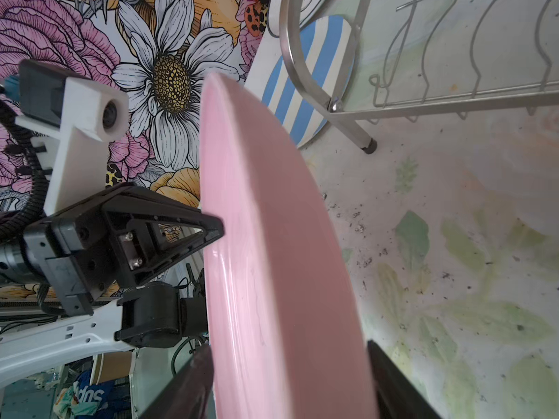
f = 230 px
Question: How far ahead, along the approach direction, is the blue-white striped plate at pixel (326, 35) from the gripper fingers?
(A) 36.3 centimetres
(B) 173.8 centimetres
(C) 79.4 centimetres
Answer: (A)

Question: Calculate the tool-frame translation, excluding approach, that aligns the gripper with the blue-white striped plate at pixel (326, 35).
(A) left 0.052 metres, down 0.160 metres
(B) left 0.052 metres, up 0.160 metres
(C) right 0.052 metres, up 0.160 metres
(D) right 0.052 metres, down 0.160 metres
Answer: (C)

